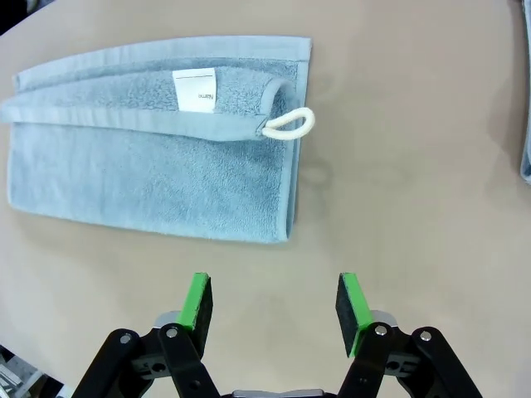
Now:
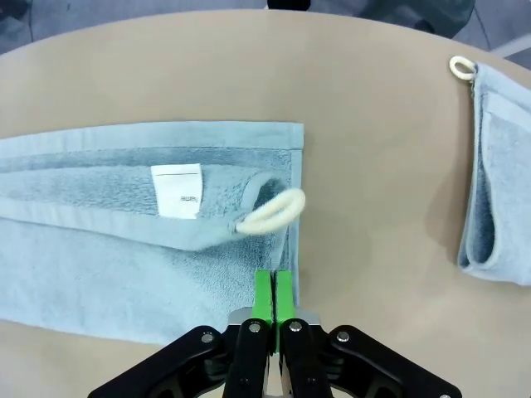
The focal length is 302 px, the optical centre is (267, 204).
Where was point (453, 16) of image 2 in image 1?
out of view
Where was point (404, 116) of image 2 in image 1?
[459, 20]
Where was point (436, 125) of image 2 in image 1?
[490, 32]
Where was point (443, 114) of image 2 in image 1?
[497, 22]
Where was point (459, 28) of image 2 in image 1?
out of view
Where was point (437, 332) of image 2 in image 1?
[500, 247]
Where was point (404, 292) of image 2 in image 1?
[468, 194]
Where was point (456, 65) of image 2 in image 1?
out of view
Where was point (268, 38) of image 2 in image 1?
out of view
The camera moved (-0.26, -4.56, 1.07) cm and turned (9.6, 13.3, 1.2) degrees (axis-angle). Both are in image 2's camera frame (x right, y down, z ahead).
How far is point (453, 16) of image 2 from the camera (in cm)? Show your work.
Same point in image 1: out of view, so can't triangulate
Depth by eye ≈ 63.1 cm
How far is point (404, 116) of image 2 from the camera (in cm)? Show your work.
Same point in image 1: (459, 20)
Lens distortion: too large to triangulate
Depth by eye ≈ 20.4 cm
